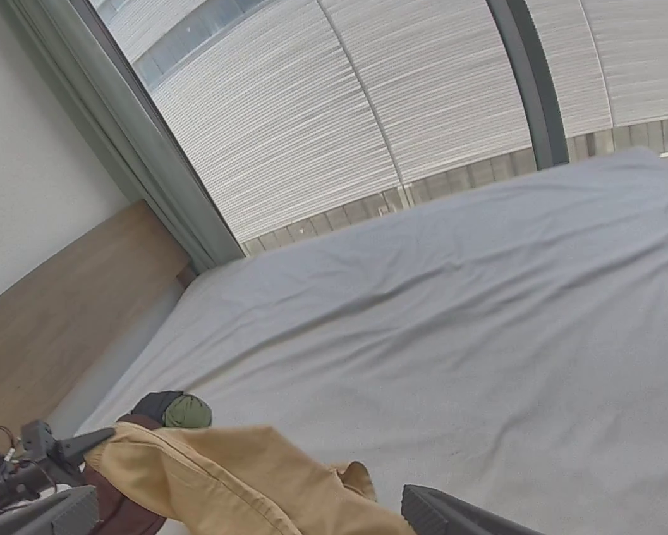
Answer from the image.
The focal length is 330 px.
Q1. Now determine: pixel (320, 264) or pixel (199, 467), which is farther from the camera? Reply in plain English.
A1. Of the two, pixel (320, 264) and pixel (199, 467), the farther is pixel (320, 264).

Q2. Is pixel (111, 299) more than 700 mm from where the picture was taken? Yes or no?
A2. Yes

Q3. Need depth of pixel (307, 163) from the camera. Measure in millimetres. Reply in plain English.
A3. The depth of pixel (307, 163) is 1385 mm.

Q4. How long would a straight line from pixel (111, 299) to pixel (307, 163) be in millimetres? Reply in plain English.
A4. The distance of pixel (111, 299) from pixel (307, 163) is about 972 mm.

